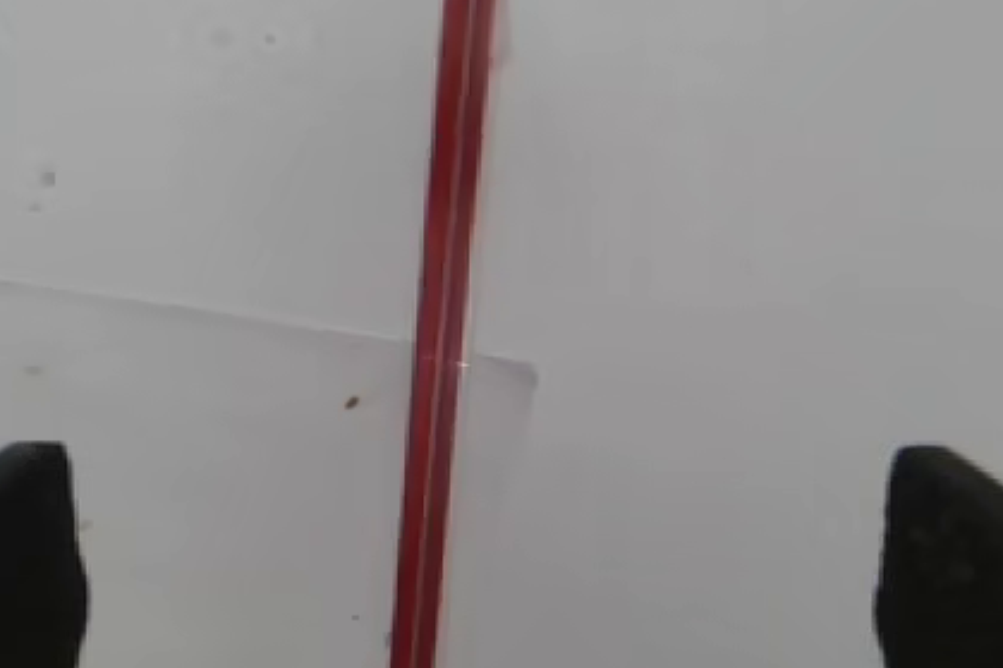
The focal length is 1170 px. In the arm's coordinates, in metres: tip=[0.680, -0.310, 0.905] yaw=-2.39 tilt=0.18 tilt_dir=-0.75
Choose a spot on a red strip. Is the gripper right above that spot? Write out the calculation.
Red strip: at (448, 324)
Where the gripper would land: (484, 242)
Gap right in the image ≈ -0.008 m
Gap up in the image ≈ -0.019 m
Image right, in the arm's axes = (cos(yaw), sin(yaw)) = (cos(-2.39), sin(-2.39)) = (-0.731, -0.683)
Image up, in the arm's axes = (-sin(yaw), cos(yaw)) = (0.683, -0.731)
Move = gap right × image right + gap up × image up = -0.008 × (-0.731, -0.683) + (-0.019) × (0.683, -0.731) = (-0.007, 0.019) m
Goal = tip + move = (0.680, -0.310) + (-0.007, 0.019) = (0.673, -0.291) m
Distance to move = √((-0.007)² + 0.019²) = 0.02025 m
Lined up (within 0.02 m)? 0.02025 ≥ 0.02, so no
